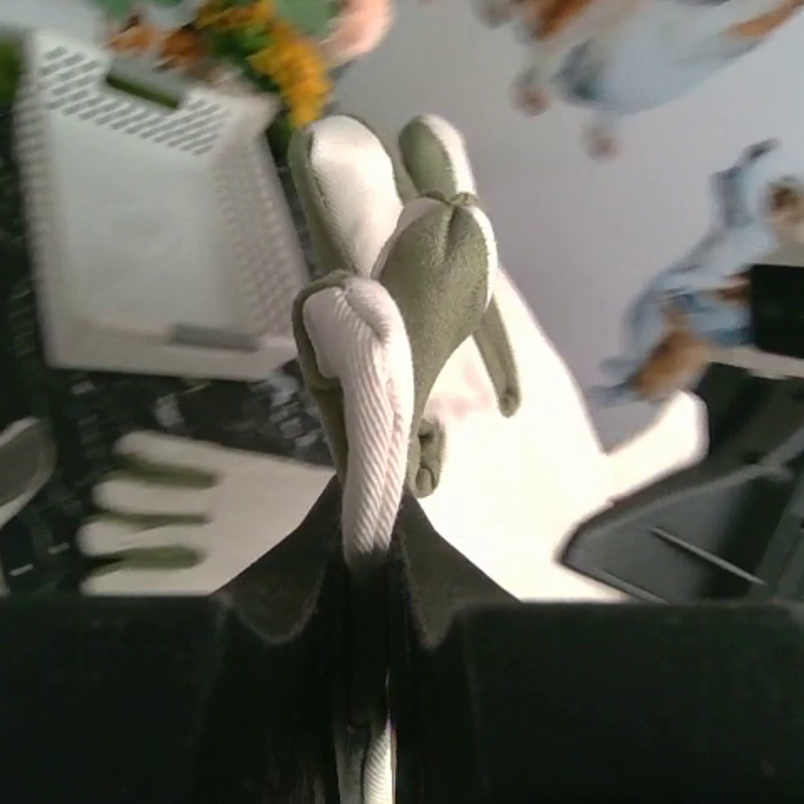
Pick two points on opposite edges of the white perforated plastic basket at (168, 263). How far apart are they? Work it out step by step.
Physical size ≈ 22.6 cm
Edges: (25, 204), (285, 204)
Size in the image = 285 - 25 = 260 px
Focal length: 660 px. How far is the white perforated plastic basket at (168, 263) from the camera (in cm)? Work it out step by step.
Depth = focal length · physical size / size in the image = 660 · 22.6 / 260 = 57.4 cm
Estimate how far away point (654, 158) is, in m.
0.687
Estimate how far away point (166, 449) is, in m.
0.518
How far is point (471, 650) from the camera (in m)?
0.035
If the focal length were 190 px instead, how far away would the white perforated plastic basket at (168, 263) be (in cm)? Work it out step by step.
Depth = focal length · physical size / size in the image = 190 · 22.6 / 260 = 16.5 cm
